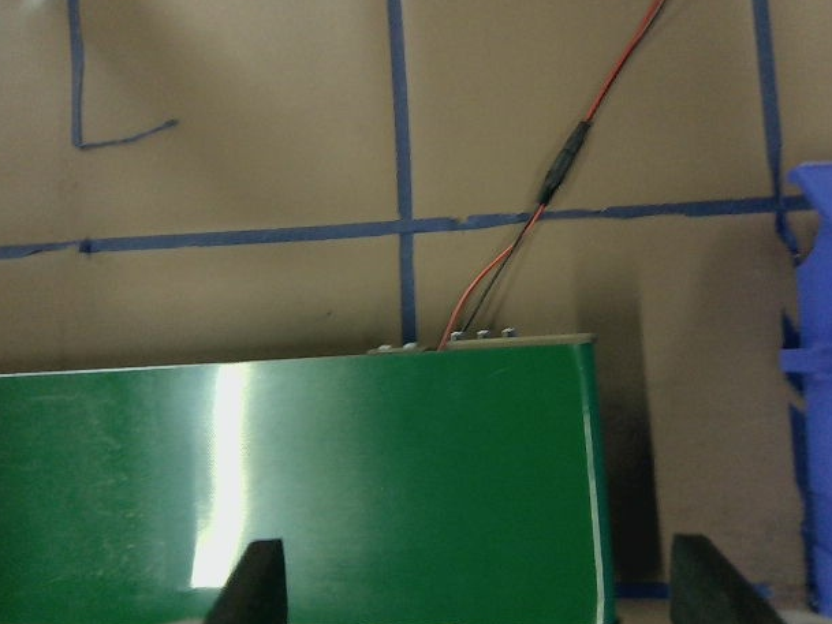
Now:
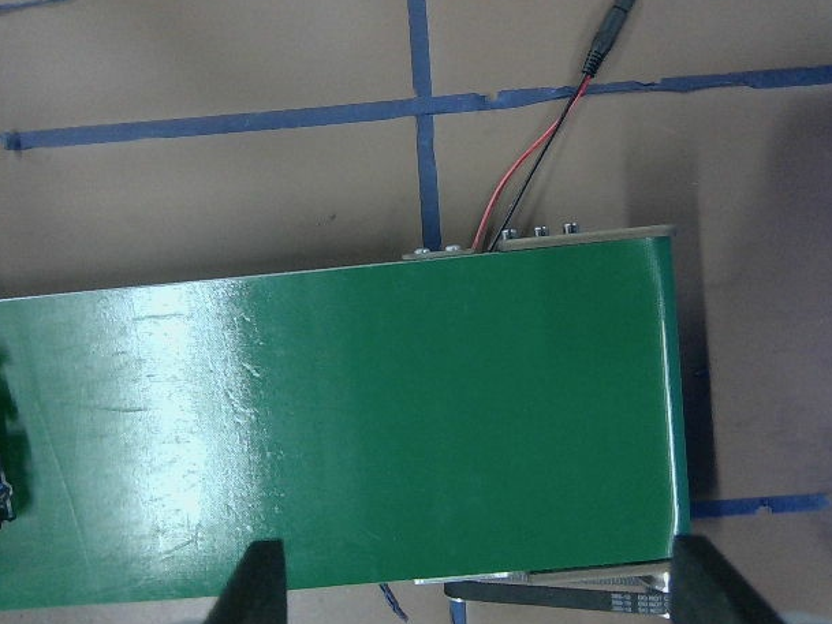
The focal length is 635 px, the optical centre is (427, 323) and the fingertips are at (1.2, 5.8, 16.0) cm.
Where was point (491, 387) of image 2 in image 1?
[440, 464]
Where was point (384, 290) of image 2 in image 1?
[352, 378]
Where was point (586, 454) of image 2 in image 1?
[521, 528]
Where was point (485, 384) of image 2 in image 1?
[435, 461]
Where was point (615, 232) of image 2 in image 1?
[546, 338]
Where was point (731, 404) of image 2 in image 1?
[674, 493]
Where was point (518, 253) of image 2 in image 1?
[462, 352]
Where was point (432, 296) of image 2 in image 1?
[392, 385]
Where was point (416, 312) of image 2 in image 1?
[378, 397]
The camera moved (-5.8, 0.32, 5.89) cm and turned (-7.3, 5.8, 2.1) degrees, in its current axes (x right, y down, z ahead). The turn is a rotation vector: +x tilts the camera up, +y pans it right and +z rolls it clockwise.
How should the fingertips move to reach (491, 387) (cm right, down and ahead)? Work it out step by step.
In image 1: (440, 464)
Lens distortion: small
Without the rotation = (440, 464) rotated by (7.3, -5.8, -2.1) degrees = (380, 382)
Disparity in x = 380 - 491 = -111 px
Pixels from centre = 380 - 427 = -47 px
Depth = (focal length × move right - pixels from centre × move ahead) / disparity = (635 × (-5.8) - (-47) × 5.89) / (-111) = (-3683 - (-276.83)) / (-111) = -3406.17 / (-111) = 30.7 cm
Right of the camera = (x - centre x) × depth / focal length = (491 - 427) × 30.7 / 635 = 3.1 cm
Down from the camera = (y - centre y) × depth / focal length = (387 - 323) × 30.7 / 635 = 3.1 cm
Offset = (right, down, depth) - fingertips = (3.1, 3.1, 30.7) - (1.2, 5.8, 16.0) = (1.9, -2.7, 14.7) cm
Would the fingertips close on that exact spot? no
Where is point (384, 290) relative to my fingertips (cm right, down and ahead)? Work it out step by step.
In image 1: (352, 378)
Lens distortion: small
Without the rotation = (352, 378) rotated by (7.3, -5.8, -2.1) degrees = (287, 301)
Disparity in x = 287 - 384 = -97 px
Pixels from centre = 287 - 427 = -140 px
Depth = (focal length × move right - pixels from centre × move ahead) / disparity = (635 × (-5.8) - (-140) × 5.89) / (-97) = (-3683 - (-824.6)) / (-97) = -2858.4 / (-97) = 29.5 cm
Right of the camera = (x - centre x) × depth / focal length = (384 - 427) × 29.5 / 635 = -2.0 cm
Down from the camera = (y - centre y) × depth / focal length = (290 - 323) × 29.5 / 635 = -1.5 cm
Offset = (right, down, depth) - fingertips = (-2.0, -1.5, 29.5) - (1.2, 5.8, 16.0) = (-3.2, -7.3, 13.5) cm
Would the fingertips close on that exact spot? no
